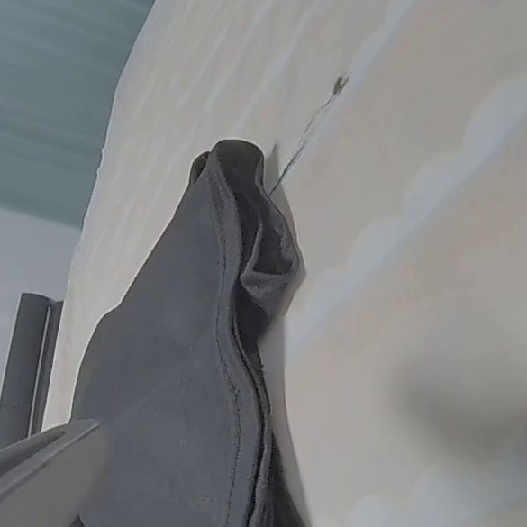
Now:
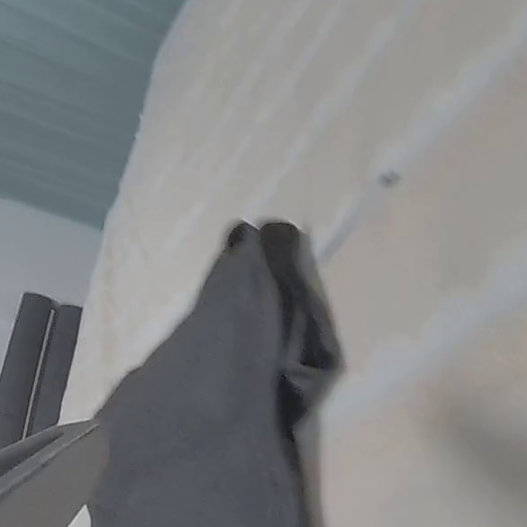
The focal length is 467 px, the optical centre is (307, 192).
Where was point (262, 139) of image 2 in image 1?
[129, 265]
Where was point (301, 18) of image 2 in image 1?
[156, 165]
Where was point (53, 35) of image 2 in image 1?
[28, 60]
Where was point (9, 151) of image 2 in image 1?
out of view
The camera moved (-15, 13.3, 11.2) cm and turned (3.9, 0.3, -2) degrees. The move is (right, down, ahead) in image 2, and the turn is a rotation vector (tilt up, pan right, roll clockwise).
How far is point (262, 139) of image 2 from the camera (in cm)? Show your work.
Match in image 1: (129, 265)
Lens distortion: too large to triangulate
Estimated depth: about 32.3 cm
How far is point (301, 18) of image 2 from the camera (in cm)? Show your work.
Match in image 1: (156, 165)
Lens distortion: too large to triangulate
Estimated depth: about 34.8 cm
